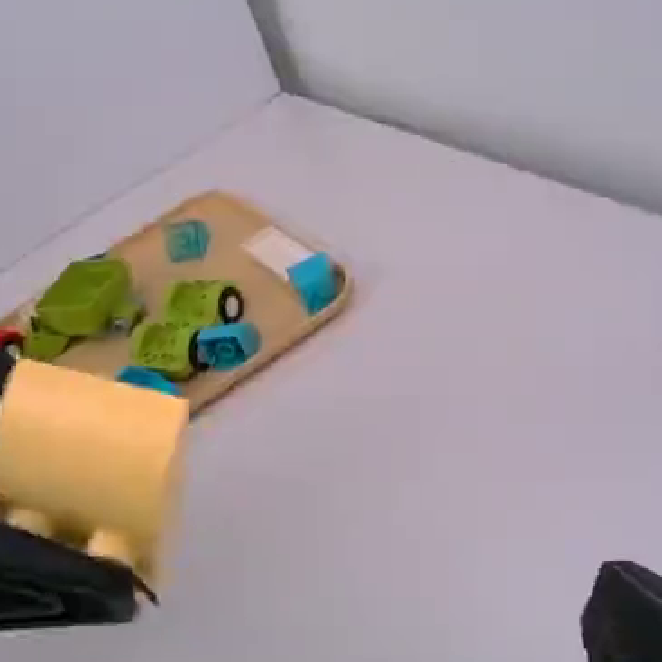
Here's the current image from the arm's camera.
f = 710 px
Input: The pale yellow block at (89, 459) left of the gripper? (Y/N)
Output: Y.
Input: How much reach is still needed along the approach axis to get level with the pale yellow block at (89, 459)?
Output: 3 cm.
